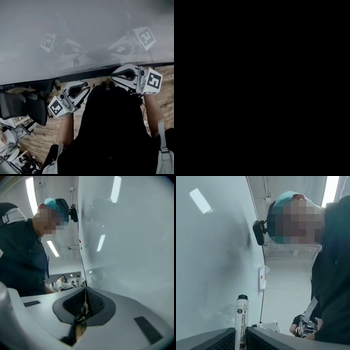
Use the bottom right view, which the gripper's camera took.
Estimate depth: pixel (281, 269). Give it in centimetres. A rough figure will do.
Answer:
approximately 279 centimetres
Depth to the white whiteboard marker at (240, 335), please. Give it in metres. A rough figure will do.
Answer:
approximately 0.09 metres
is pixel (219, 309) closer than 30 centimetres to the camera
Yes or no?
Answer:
yes
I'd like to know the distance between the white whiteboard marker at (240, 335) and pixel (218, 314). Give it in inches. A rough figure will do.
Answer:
approximately 4 inches
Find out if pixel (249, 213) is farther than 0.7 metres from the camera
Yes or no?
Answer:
no
